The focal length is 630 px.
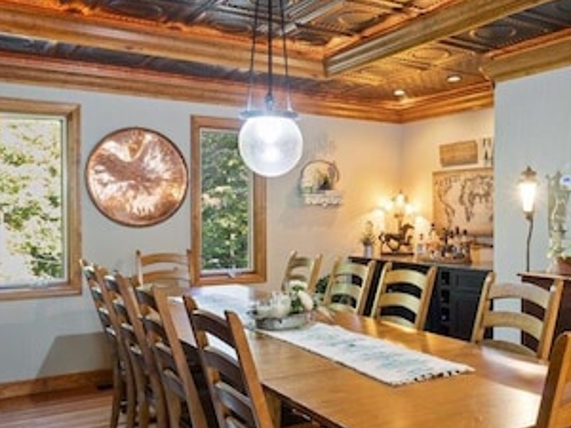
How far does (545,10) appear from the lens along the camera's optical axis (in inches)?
142

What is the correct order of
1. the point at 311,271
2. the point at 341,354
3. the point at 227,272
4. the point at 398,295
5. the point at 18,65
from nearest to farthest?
the point at 341,354 → the point at 398,295 → the point at 311,271 → the point at 18,65 → the point at 227,272

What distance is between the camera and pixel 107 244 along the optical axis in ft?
17.5

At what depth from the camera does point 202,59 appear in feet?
15.9

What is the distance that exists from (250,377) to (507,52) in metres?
3.54

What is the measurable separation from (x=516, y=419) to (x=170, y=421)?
175 cm

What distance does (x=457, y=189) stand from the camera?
5932 mm

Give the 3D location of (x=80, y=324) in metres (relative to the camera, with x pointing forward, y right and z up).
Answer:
(5.26, -1.58, -0.88)

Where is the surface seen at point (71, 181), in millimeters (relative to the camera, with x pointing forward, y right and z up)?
(5234, -1637, 247)

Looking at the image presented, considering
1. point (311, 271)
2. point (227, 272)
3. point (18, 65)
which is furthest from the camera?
point (227, 272)

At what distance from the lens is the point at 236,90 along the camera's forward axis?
5.78m

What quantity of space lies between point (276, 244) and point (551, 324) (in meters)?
3.84

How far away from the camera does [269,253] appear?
605 centimetres

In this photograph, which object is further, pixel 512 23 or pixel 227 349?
pixel 512 23

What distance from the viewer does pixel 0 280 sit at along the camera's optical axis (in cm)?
513

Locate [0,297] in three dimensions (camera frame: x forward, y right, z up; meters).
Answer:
(5.00, -2.06, -0.62)

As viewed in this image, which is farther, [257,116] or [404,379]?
[257,116]

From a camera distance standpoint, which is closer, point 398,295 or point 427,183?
point 398,295

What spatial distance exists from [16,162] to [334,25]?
8.80 ft

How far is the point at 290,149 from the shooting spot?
11.6 ft

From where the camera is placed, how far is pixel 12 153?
5214 millimetres

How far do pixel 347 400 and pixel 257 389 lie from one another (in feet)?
0.96

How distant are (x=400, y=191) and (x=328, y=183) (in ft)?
2.96
